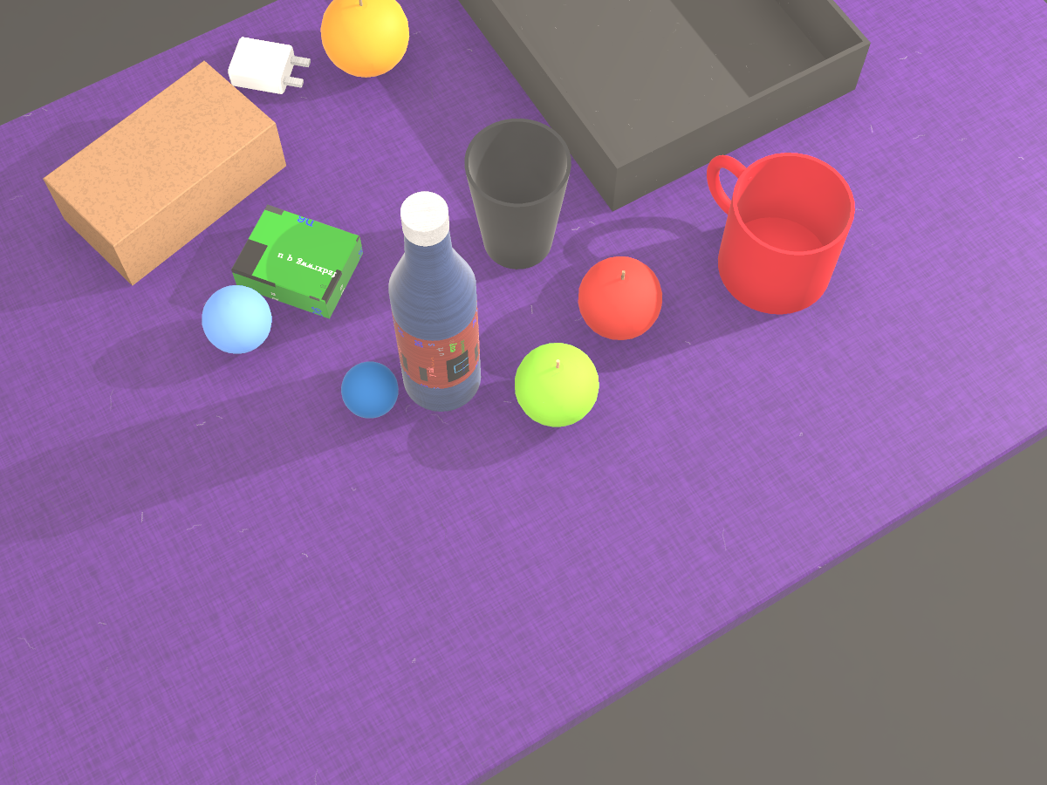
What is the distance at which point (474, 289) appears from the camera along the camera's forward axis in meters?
0.972

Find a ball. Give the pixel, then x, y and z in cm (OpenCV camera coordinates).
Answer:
(236, 319), at (-21.4, -5.4, 106.5)

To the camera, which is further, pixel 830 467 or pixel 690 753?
pixel 690 753

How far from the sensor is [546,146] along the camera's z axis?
42.71 inches

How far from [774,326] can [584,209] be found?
18.3 cm

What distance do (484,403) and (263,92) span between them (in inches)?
13.81

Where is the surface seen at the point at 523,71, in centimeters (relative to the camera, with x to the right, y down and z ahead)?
(0.0, -27.0, 119.7)

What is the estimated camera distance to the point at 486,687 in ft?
3.262

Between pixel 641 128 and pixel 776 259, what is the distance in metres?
0.209

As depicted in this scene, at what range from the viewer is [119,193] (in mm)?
1101

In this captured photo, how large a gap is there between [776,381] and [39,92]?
154.3cm

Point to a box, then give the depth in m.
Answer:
(297, 261), 1.112 m

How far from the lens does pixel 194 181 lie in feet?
3.627

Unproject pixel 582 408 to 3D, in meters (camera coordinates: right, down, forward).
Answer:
(0.043, 0.012, 1.047)

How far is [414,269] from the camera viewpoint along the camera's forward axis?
93.0 centimetres

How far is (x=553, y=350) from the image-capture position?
1048 mm

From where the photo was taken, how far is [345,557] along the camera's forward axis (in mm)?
1036

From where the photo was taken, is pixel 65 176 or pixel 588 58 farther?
pixel 588 58

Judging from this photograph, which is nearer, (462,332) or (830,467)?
(462,332)
